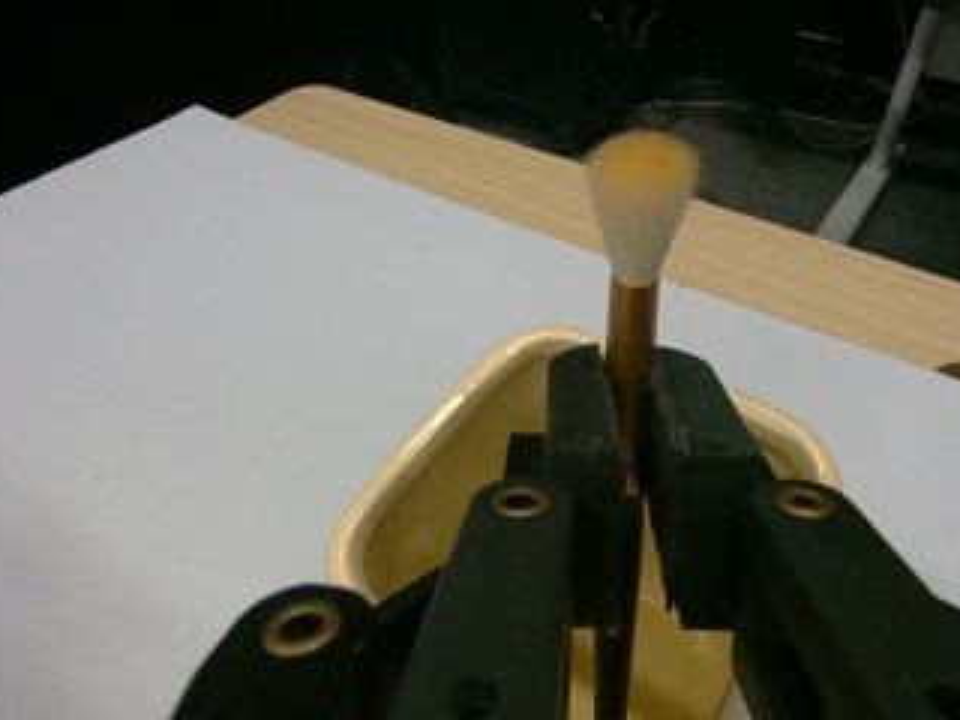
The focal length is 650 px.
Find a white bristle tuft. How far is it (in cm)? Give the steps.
Pixel: (643, 166)
Opposite edges: (643, 133), (643, 283)
Span in pixels = 283 - 133 = 150 px
Real span ≈ 1.9 cm
Distance = focal length · real span / span in pixels = 650 · 1.9 / 150 = 8.2 cm
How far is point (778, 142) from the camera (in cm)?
168.2
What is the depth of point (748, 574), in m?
0.07
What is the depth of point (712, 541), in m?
0.07
